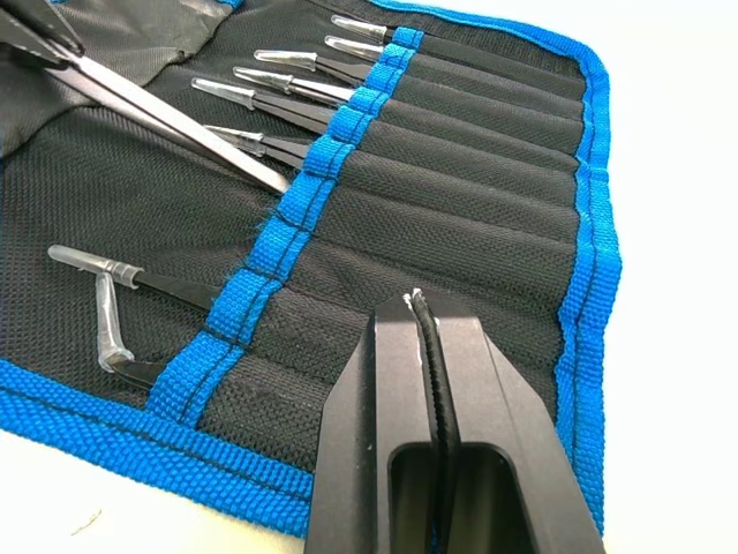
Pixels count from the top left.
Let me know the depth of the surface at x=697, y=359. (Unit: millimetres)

About 114 millimetres from the camera.

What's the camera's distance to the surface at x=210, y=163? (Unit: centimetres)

Estimated at 13.7 centimetres.

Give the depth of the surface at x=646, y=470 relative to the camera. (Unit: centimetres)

Approximately 9.6 centimetres.

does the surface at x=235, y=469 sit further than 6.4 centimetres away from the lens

yes

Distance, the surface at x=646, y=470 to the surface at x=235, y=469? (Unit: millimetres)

I get 87 millimetres.

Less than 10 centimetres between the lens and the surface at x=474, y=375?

yes

